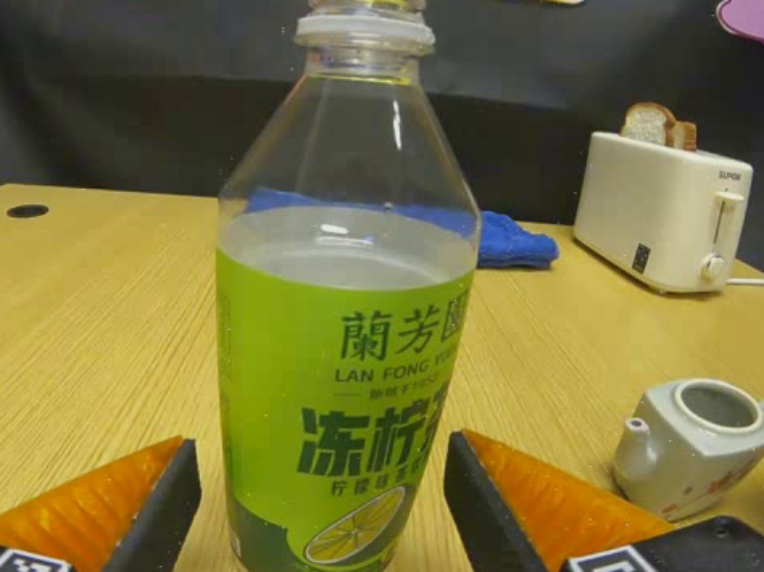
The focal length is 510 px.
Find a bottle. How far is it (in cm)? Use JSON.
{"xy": [345, 263], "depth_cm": 9.6}
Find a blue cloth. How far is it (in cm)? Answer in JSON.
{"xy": [510, 247], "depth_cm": 47.8}
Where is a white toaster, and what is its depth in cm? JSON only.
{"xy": [661, 194], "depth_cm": 40.9}
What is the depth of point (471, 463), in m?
0.126
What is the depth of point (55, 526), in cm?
8.7
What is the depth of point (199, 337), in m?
0.316
